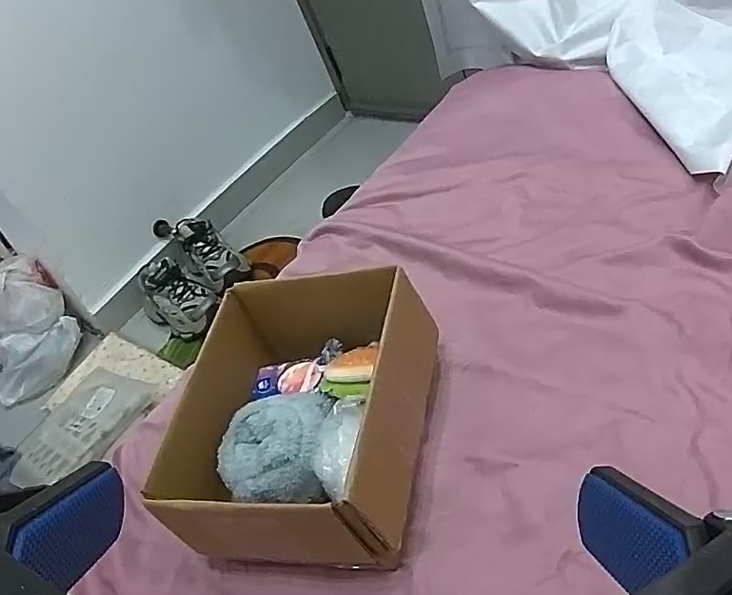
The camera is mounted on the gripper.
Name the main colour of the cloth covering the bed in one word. Pink
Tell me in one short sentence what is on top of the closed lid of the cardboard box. The cardboard box has no closed lid; it is open at the top.
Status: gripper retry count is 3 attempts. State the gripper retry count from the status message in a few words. 3 attempts
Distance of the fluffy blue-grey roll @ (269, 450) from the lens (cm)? Around 46.9 cm
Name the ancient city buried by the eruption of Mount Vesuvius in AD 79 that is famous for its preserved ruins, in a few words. Pompeii
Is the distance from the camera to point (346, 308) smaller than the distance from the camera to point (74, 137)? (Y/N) Y
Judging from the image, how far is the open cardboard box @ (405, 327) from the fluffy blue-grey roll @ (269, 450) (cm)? Around 12.7 cm
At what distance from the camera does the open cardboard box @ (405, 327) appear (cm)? Around 49.8 cm
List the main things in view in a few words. Cardboard box, fluffy bundle, shoes, plastic bags, bedding, gripper fingers
